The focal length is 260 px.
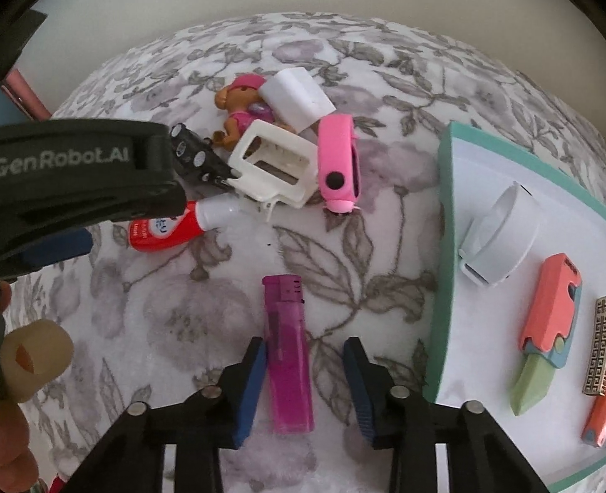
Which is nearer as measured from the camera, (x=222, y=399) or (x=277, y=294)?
(x=222, y=399)

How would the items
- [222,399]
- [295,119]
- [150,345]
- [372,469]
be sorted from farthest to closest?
[295,119] → [150,345] → [372,469] → [222,399]

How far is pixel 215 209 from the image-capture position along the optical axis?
5.51 inches

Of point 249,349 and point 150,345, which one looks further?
point 150,345

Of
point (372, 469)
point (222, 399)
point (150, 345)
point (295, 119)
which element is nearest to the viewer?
point (222, 399)

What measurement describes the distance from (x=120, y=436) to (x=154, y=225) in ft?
0.393

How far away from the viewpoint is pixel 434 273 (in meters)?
0.129

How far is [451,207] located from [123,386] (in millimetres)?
222

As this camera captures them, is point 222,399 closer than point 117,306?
Yes

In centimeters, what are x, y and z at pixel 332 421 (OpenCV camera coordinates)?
(1.5, 8.7, 10.6)

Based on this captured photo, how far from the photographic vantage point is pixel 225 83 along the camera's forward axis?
0.717ft

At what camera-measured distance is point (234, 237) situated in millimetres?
149

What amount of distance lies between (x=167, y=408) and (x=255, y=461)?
7.3 centimetres

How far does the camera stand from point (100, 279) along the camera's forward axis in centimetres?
14.9

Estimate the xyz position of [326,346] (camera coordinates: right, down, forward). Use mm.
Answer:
(12, 50, 121)

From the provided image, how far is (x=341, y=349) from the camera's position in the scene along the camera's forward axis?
12.0 cm

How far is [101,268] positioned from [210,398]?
0.510 feet

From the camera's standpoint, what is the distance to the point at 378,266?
0.134 m

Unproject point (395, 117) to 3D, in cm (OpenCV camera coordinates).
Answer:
(7.2, -10.4, 17.6)

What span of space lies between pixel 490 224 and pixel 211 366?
0.566 feet

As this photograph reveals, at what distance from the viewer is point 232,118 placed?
15.7cm

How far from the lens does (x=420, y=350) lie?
0.115m

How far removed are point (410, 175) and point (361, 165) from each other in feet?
0.108
